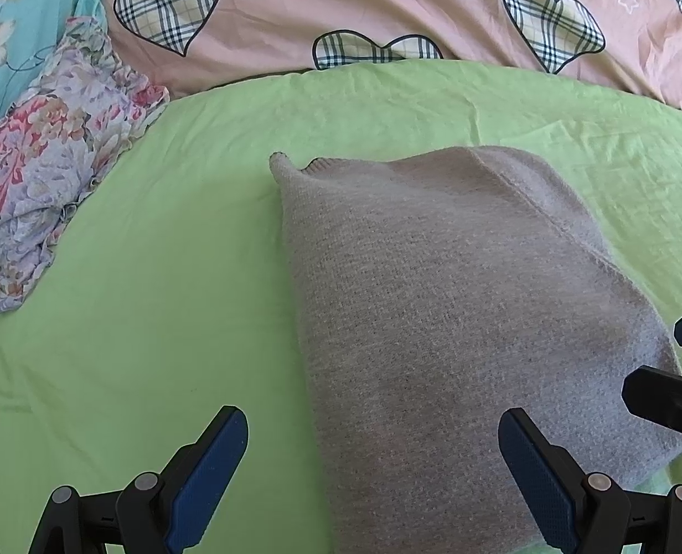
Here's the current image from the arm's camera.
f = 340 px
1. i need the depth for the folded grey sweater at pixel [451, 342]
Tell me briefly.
15.2 cm, roughly.
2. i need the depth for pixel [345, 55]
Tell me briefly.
46.4 cm, roughly.
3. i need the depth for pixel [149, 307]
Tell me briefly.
25.5 cm, roughly.
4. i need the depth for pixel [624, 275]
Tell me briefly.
17.4 cm, roughly.
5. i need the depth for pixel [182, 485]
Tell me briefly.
6.3 cm, roughly.
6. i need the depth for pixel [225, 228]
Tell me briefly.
29.9 cm, roughly.
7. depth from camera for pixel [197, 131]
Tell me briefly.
Around 41.0 cm.
